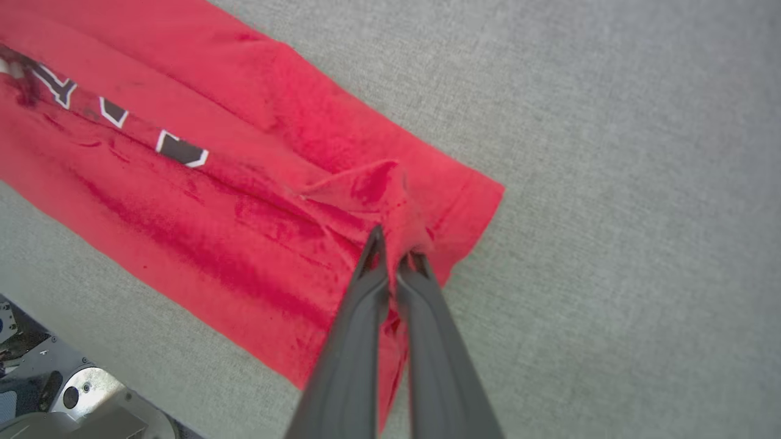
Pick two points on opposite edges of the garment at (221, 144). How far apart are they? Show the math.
Physical span ≈ 14.7 cm
Opposite edges: (136, 275), (287, 46)
Span in pixels = √((287 - 136)² + (275 - 46)²) = 274 px
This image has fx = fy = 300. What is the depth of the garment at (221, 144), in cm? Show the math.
Distance = focal length · physical span / span in pixels = 300 · 14.7 / 274 = 16.1 cm
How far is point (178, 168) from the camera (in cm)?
16.0
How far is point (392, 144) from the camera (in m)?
0.152
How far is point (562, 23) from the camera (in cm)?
16.2
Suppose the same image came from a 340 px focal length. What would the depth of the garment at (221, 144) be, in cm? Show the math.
Distance = focal length · physical span / span in pixels = 340 · 14.7 / 274 = 18.2 cm
